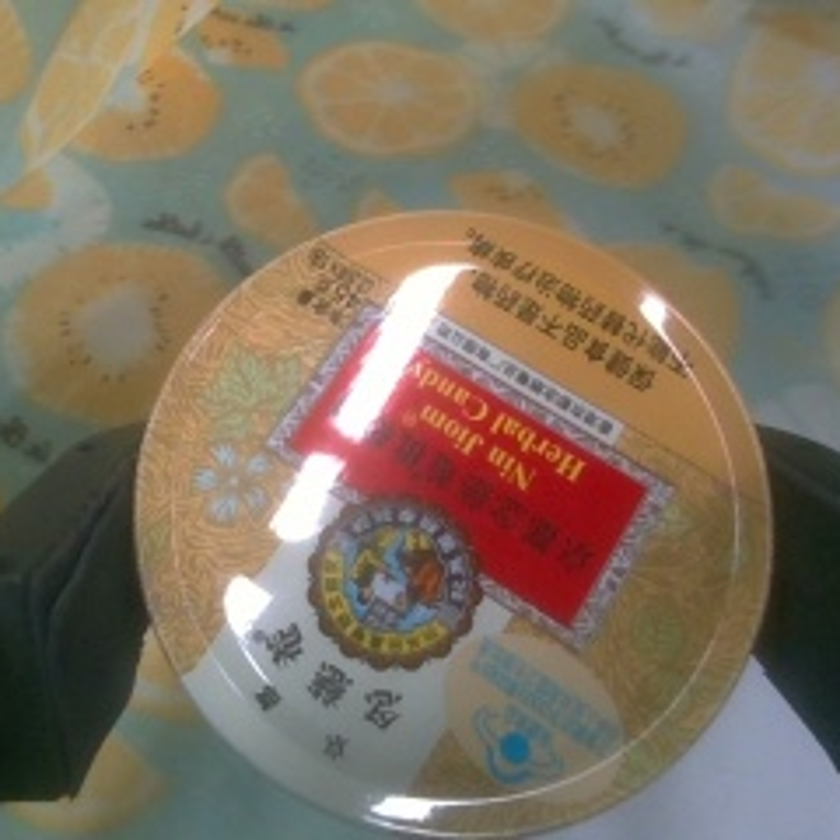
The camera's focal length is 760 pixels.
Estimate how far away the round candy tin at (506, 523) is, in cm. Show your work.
Real size ≈ 6.2 cm
Edges: (138, 523), (768, 523)
Apparent size = 768 − 138 = 630 px
Distance from the camera = focal length × real size ÷ apparent size = 760 × 6.2 ÷ 630 = 7.5 cm
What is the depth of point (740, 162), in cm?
21.0
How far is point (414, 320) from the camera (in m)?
0.08
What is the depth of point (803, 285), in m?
0.19
